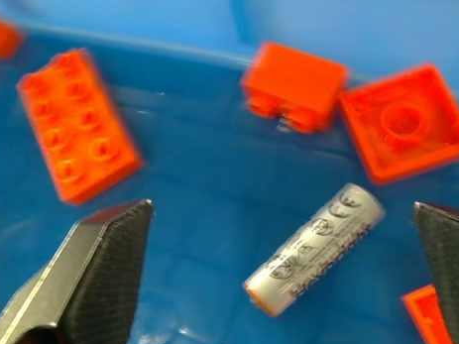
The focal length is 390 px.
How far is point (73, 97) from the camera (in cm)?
15.9
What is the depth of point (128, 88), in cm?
16.4
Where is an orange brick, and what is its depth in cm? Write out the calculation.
Pixel: (86, 146)
Edges: (39, 144), (114, 107)
Size in pixels = √((114 − 39)² + (144 − 107)²) = 84 px
True size ≈ 3.3 cm
Depth = focal length × true size ÷ size in pixels = 390 × 3.3 ÷ 84 = 15.3 cm
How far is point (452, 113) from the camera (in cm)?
12.5
